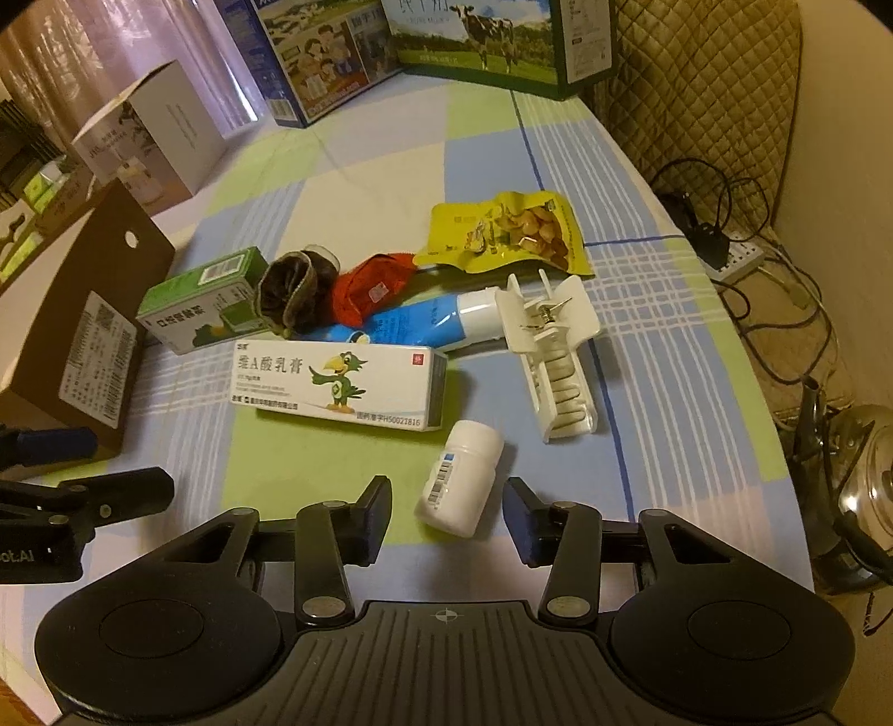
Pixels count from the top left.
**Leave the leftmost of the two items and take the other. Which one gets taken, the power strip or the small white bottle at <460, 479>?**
The power strip

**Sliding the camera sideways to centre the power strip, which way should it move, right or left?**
Right

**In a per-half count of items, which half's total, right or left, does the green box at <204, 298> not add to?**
Right

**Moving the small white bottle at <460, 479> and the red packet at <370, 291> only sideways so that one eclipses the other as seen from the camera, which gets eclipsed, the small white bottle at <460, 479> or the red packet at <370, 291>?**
The red packet

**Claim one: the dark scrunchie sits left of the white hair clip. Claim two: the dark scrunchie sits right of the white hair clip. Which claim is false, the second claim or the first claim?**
The second claim

